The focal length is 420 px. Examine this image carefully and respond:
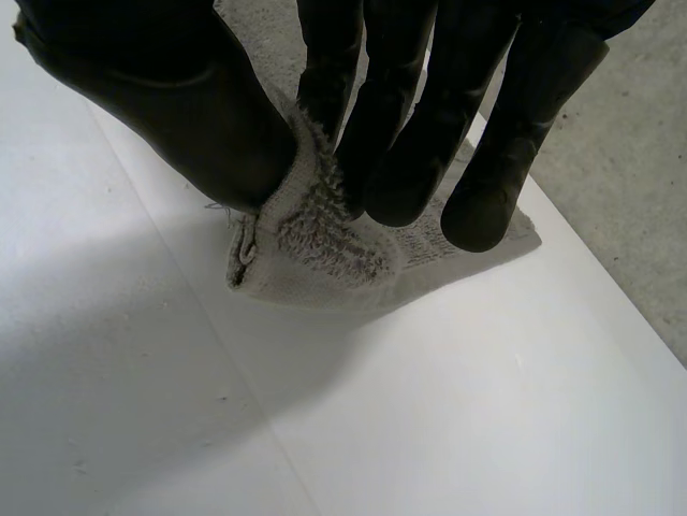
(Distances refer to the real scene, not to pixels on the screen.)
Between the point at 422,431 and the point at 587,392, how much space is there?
0.187 meters

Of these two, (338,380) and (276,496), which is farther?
(338,380)

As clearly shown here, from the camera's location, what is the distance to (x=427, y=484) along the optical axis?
0.580 feet

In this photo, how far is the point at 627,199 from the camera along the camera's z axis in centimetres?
52.3

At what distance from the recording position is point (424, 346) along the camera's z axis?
0.734 feet

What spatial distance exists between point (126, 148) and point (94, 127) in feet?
0.046

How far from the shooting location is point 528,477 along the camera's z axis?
218mm

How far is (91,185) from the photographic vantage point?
0.512ft

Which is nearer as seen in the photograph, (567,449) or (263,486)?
(263,486)

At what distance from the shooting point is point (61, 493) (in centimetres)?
10.5

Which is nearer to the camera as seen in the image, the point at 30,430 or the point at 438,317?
the point at 30,430

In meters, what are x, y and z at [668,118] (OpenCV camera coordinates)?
(0.378, -0.156, 0.482)

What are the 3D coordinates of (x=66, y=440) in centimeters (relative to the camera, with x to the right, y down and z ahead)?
(-7.3, 4.9, 11.1)

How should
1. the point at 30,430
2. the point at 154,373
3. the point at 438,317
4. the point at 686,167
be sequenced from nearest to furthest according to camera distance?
the point at 30,430 → the point at 154,373 → the point at 438,317 → the point at 686,167

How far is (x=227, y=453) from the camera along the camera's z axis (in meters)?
0.135

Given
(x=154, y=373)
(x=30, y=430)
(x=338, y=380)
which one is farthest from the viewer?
(x=338, y=380)

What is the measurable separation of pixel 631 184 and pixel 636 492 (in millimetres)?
381

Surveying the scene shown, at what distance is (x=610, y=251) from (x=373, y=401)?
501 mm

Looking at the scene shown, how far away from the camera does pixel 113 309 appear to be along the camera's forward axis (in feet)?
0.449

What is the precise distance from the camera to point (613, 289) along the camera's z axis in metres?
0.517

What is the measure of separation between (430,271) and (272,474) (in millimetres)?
159

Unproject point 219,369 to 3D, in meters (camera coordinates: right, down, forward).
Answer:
(-0.042, 0.040, 0.148)

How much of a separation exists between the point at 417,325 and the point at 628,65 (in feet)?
1.562
